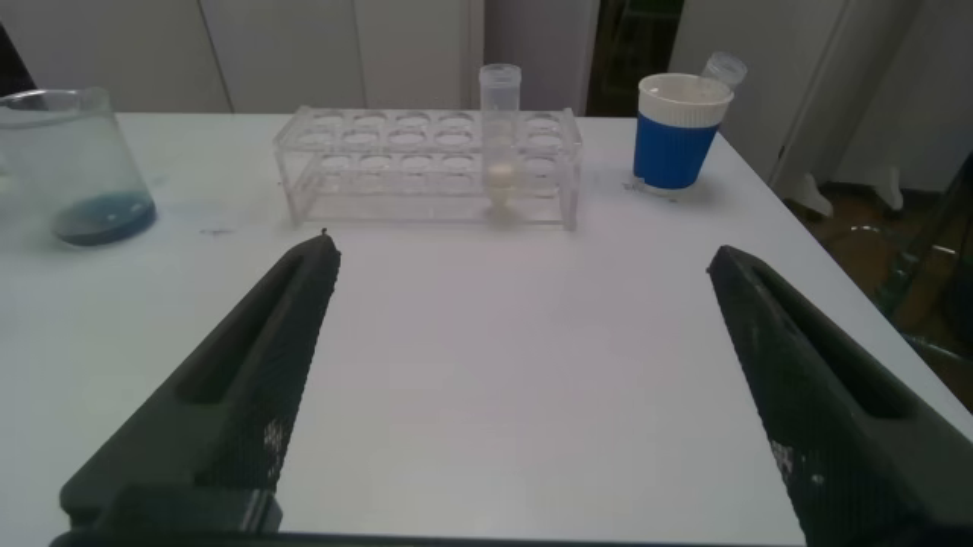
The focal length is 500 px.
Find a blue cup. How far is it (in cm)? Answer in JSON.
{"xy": [677, 113], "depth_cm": 40.2}
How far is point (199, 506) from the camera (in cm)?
6.0
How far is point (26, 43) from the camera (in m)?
1.100
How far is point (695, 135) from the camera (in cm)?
41.6
